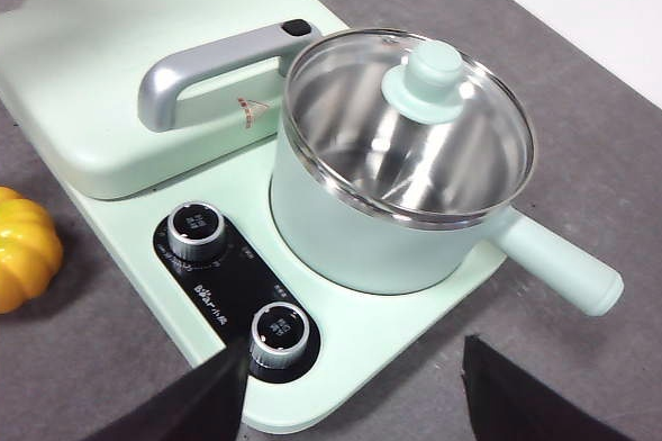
Operator: After going 300 mm forward, am I still short of the yellow pumpkin?
A. Yes
B. No
Robot: B. No
Operator: What about the lid at pixel column 402, row 95, within 300 mm of the jaw tips?
A. Yes
B. No
Robot: A. Yes
Operator: left or right of the gripper, the yellow pumpkin?
A. left
B. right
Robot: A. left
